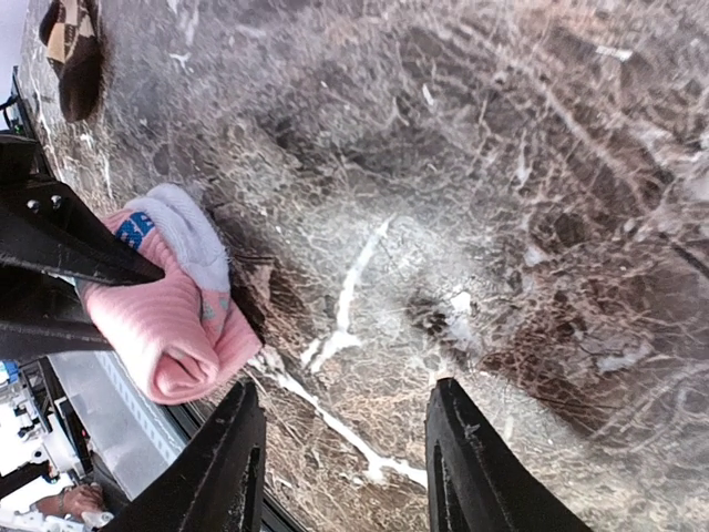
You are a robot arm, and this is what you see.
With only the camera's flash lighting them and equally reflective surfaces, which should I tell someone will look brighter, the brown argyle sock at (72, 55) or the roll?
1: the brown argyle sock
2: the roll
2: the roll
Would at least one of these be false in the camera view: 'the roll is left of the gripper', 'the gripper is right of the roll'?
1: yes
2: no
2: no
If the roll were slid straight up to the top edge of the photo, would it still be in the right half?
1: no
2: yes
1: no
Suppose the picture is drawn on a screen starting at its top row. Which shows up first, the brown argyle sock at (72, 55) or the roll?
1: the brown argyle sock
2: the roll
1: the brown argyle sock
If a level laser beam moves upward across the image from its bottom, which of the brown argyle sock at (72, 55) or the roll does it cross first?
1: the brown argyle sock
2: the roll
2: the roll
